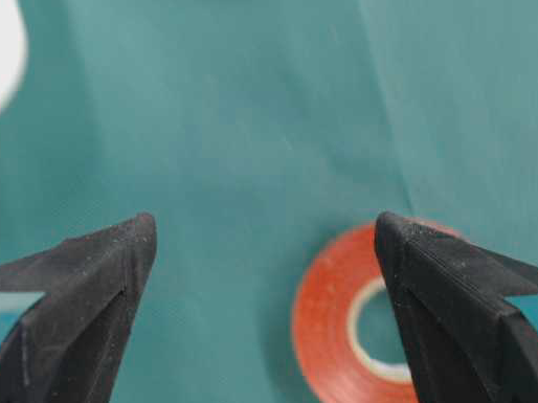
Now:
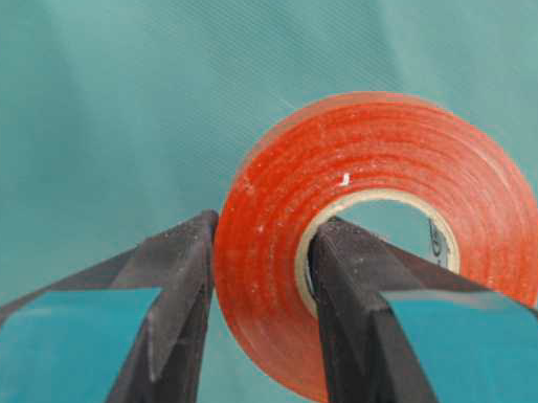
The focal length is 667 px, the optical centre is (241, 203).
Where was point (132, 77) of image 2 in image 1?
[143, 111]
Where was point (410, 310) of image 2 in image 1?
on the gripper
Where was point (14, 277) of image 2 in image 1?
hidden
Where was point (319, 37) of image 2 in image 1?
[312, 77]
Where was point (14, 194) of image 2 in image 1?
[26, 216]
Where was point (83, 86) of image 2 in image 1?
[98, 118]
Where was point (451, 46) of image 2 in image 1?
[432, 85]
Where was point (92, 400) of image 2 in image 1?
on the gripper
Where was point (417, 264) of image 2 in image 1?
on the gripper
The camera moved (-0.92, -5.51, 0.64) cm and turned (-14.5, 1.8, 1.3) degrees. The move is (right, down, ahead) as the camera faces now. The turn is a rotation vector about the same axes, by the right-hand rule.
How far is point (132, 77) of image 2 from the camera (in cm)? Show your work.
Match in image 1: (143, 111)
Lens distortion: small
Without the rotation = (143, 111) rotated by (14.5, -1.8, -1.3) degrees = (109, -70)
Shift in y = -70 − 77 = -147 px
Pixels from centre = -70 − 203 = -273 px
Depth = (focal length × move down − pixels from centre × move ahead) / shift = (667 × (-5.51) − (-273) × 0.64) / (-147) = (-3675.17 − (-174.72)) / (-147) = -3500.45 / (-147) = 23.8 cm
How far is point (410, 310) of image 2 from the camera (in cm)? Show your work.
Match in image 1: it moves with the camera, so can't triangulate
Estimated depth ≈ 8.7 cm
